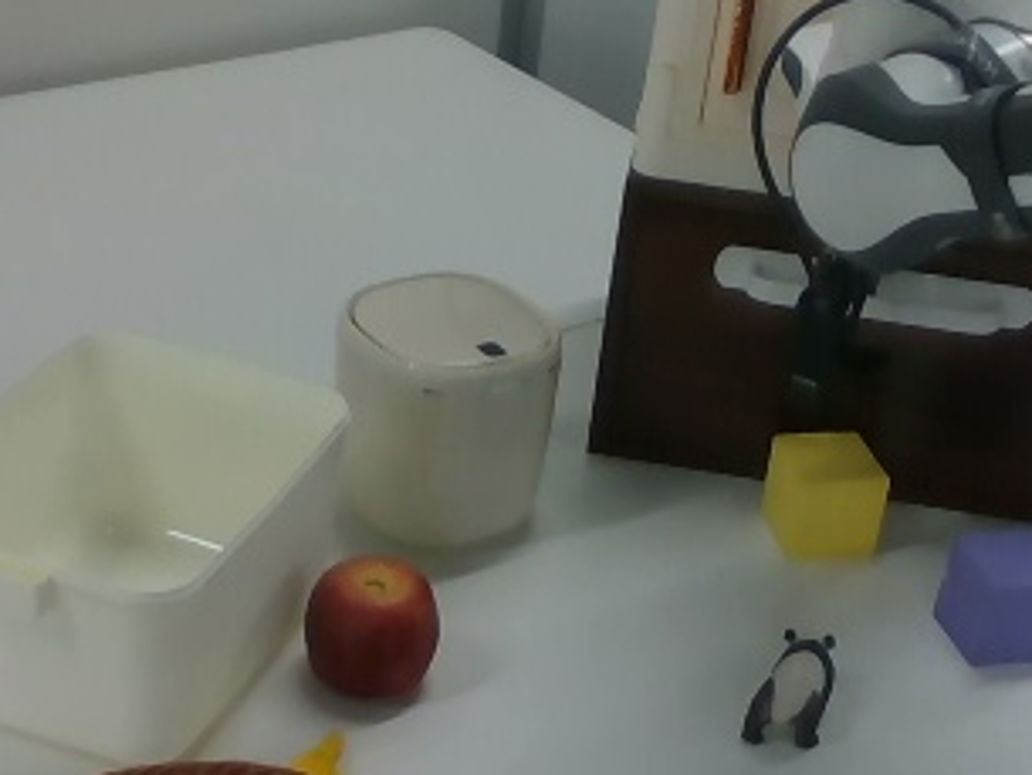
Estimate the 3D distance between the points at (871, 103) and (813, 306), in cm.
23.3
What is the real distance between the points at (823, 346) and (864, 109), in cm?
25.3
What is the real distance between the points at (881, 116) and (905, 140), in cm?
1.9
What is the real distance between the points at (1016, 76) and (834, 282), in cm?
22.9
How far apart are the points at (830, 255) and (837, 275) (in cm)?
1.3
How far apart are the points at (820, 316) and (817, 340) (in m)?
0.018
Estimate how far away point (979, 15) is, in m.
1.020
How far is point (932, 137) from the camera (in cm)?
93.6
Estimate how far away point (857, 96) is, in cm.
97.9
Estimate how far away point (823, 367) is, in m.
1.217
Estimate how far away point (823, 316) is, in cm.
119.2
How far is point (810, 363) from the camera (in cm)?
122.3
